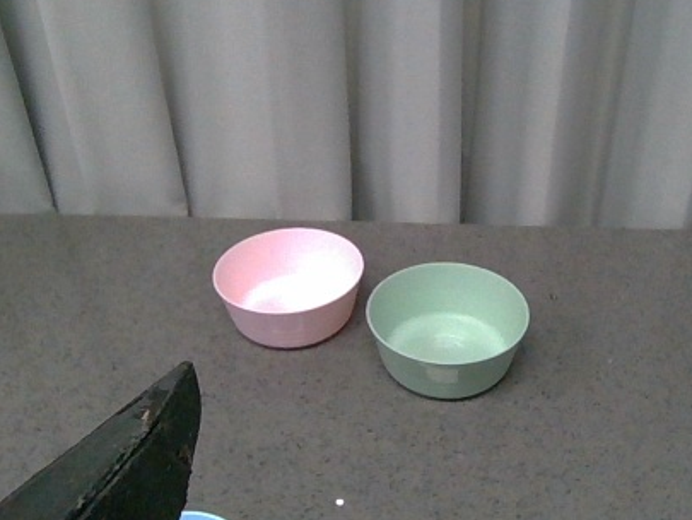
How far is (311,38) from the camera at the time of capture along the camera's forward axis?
610mm

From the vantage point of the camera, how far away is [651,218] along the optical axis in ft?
2.270

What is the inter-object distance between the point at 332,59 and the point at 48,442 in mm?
389

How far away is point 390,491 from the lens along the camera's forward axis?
1.382ft

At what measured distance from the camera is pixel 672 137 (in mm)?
639

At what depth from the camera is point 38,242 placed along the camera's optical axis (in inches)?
27.39

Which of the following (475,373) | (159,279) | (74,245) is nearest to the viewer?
(475,373)

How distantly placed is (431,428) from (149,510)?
391 millimetres

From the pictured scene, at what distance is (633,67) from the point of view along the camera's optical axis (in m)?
0.631

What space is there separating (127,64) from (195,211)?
17.4 cm

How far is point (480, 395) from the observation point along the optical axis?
48.4 centimetres

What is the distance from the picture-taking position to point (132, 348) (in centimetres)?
55.2

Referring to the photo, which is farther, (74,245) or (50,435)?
(74,245)

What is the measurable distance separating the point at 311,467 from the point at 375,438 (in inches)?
1.81

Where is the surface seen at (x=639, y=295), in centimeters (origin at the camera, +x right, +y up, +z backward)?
(25.6, -3.1, -57.4)

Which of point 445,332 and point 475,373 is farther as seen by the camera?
point 445,332

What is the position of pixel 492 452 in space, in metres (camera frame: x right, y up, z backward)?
(0.096, -0.125, -0.441)

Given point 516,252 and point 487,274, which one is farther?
point 516,252

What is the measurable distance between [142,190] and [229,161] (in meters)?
0.096

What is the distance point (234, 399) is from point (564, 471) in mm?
230

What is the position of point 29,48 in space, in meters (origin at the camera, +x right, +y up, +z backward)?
(-0.294, 0.198, -0.651)

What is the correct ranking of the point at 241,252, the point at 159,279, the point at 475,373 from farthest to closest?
the point at 159,279
the point at 241,252
the point at 475,373

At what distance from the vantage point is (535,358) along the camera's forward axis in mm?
513
